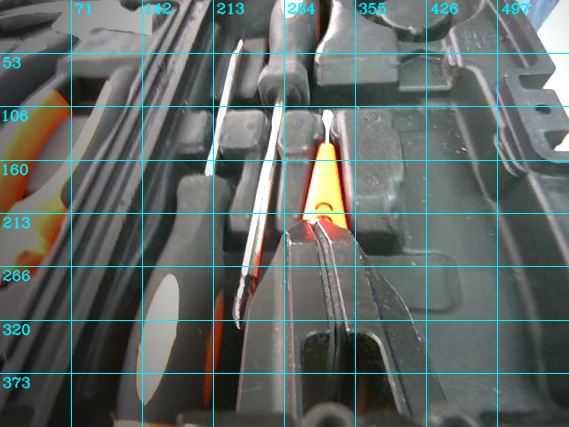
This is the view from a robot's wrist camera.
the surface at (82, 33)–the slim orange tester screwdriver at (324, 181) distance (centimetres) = 16.9
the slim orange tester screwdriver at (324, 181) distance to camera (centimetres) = 11.2
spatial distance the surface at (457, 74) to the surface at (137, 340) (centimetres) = 14.8
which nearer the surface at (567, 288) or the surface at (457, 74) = surface at (567, 288)
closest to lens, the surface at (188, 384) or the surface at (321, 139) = surface at (188, 384)
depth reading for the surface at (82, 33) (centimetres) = 18.8
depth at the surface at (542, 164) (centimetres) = 10.1
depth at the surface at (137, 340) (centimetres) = 8.7
